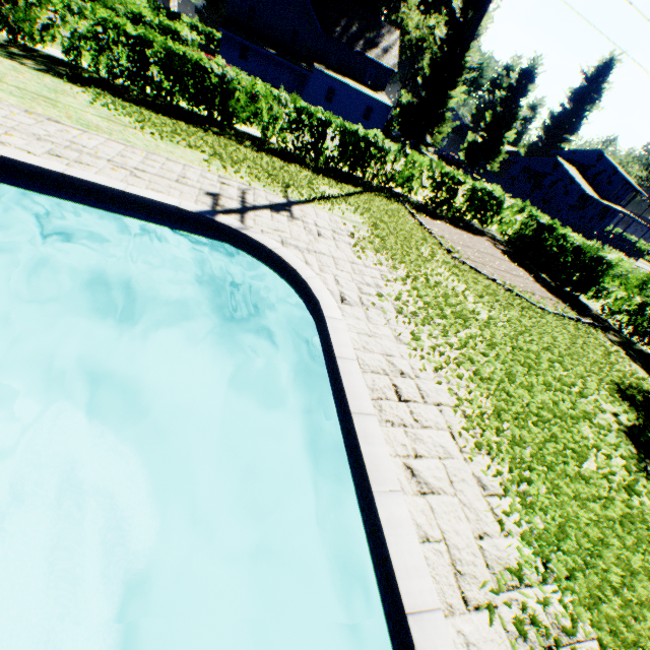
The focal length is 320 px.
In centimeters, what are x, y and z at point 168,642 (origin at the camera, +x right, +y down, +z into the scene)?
(-176, 356, 364)

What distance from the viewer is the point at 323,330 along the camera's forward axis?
4.87 m

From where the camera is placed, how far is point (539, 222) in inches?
538

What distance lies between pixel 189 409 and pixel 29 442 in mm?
2222

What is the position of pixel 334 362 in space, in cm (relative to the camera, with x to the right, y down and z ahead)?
(13, 49, 429)

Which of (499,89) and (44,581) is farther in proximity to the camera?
(499,89)

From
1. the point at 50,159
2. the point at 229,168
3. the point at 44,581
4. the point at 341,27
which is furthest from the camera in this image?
the point at 341,27

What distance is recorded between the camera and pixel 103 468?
15.7 ft

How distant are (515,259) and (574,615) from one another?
1349cm

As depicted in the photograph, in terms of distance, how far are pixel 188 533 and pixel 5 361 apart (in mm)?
4352

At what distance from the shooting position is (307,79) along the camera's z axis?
3847 cm

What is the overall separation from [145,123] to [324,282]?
733cm

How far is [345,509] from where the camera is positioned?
3.36 metres

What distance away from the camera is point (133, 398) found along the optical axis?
586cm

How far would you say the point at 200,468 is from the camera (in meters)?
5.30

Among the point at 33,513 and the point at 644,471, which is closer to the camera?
the point at 33,513

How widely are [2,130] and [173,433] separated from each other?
5.85m

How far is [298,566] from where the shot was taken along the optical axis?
4172 mm

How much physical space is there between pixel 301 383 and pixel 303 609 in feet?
9.33

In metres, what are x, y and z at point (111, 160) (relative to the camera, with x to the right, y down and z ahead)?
(-4.04, -3.10, 6.15)

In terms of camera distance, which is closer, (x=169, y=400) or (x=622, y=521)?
(x=622, y=521)

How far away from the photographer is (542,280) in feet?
41.0

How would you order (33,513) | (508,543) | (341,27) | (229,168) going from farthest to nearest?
(341,27), (229,168), (33,513), (508,543)
